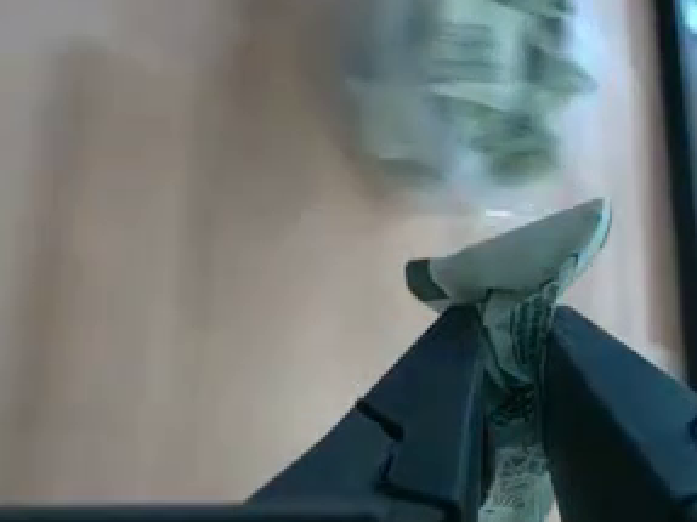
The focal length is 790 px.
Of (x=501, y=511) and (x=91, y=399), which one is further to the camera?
(x=91, y=399)

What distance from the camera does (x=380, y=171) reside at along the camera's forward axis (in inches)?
10.84

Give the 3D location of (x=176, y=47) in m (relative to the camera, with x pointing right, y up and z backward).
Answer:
(-0.047, 0.060, -0.226)

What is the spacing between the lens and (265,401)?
233mm

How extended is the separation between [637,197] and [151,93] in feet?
1.08

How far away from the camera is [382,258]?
0.28m

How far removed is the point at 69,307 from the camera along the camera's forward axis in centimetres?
19.4

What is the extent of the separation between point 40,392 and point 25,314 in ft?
0.06

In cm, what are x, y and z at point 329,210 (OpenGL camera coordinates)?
(-0.6, 1.7, -26.2)

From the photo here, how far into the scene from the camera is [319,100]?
0.873ft

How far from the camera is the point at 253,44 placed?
247 mm

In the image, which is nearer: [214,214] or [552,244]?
[552,244]

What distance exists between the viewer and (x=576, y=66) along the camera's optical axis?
12.04 inches

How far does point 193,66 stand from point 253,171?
0.03 metres

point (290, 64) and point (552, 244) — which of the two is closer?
point (552, 244)

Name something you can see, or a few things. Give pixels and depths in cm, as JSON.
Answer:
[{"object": "folded paper", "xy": [518, 353], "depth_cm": 9.9}]

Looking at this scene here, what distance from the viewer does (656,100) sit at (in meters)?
0.51

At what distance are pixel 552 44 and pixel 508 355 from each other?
229mm
